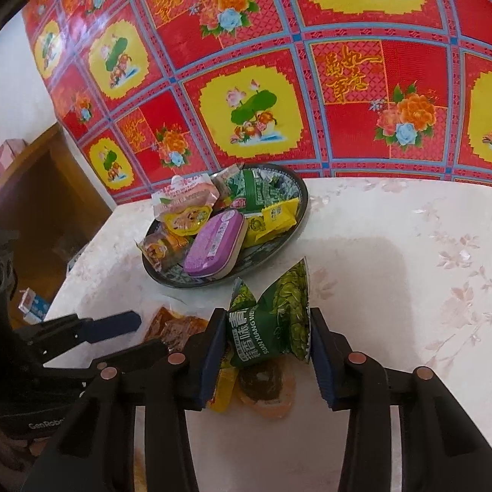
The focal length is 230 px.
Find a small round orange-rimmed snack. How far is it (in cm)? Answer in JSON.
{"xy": [267, 385], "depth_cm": 12.1}
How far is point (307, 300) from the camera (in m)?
0.112
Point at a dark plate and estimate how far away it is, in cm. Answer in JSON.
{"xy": [252, 257], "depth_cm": 17.8}
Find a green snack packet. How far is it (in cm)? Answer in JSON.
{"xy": [271, 327], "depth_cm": 10.3}
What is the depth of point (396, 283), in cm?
13.9
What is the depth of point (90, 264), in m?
0.274
